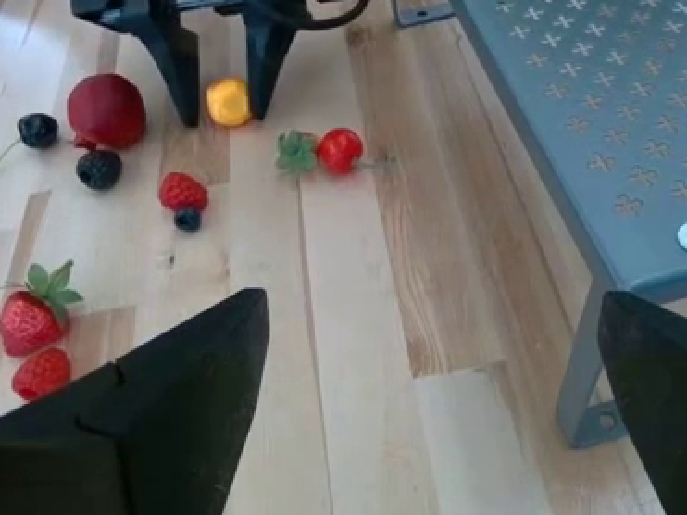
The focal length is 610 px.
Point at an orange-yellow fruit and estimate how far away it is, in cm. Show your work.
Position in the image: (226, 99)
Endpoints: (224, 78), (231, 126)
Span in the image = sqrt((231 - 224)**2 + (126 - 78)**2) = 49 px
Actual span ~ 3.0 cm
Depth = focal length * actual span / span in the image = 610 * 3.0 / 49 = 37.3 cm
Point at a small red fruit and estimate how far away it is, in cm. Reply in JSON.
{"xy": [41, 376], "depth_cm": 28.5}
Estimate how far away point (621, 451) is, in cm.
24.3
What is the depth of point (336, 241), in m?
0.326
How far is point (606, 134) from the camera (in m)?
0.170
